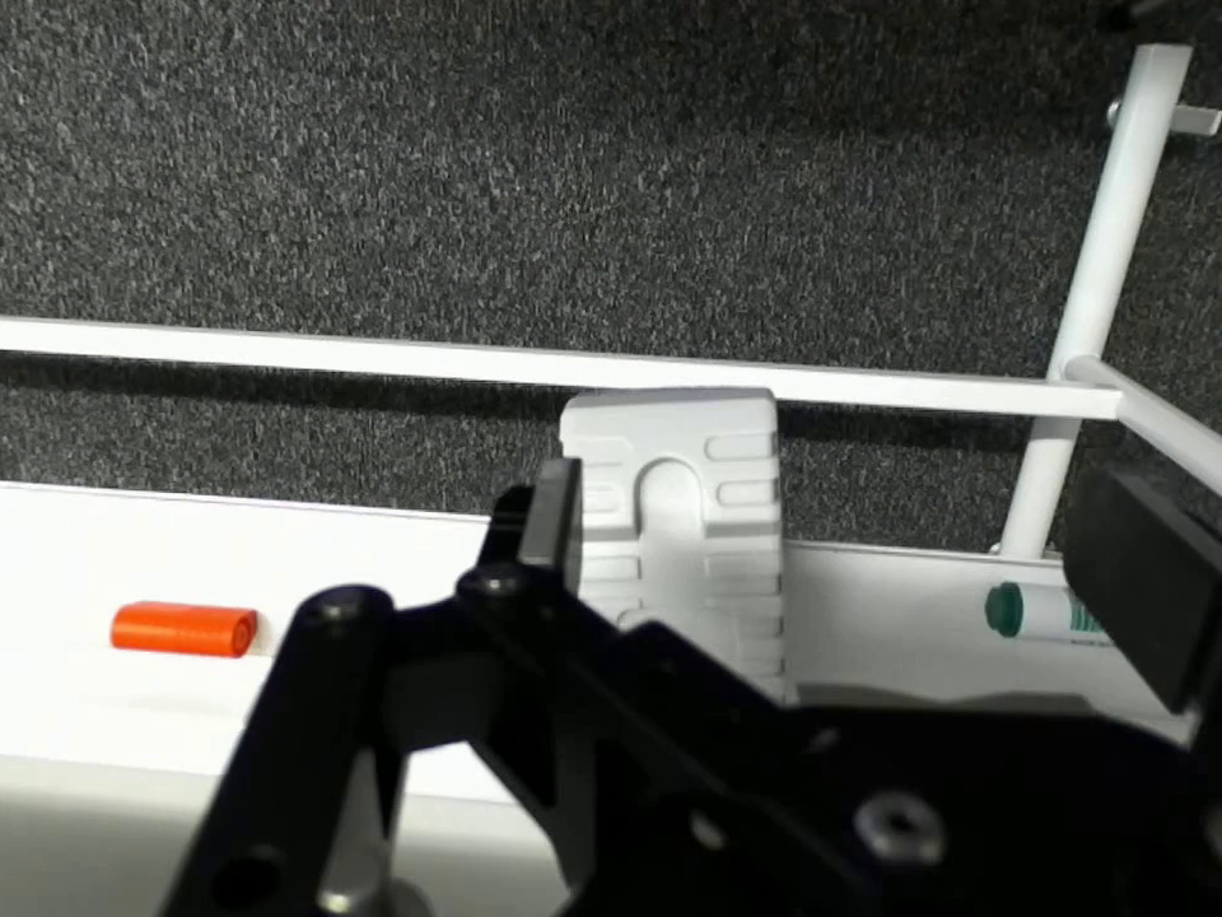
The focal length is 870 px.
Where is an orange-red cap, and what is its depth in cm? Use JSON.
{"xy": [155, 625], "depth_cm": 28.9}
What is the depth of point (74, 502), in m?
0.300
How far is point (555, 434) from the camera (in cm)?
98.4
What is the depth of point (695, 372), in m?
0.731
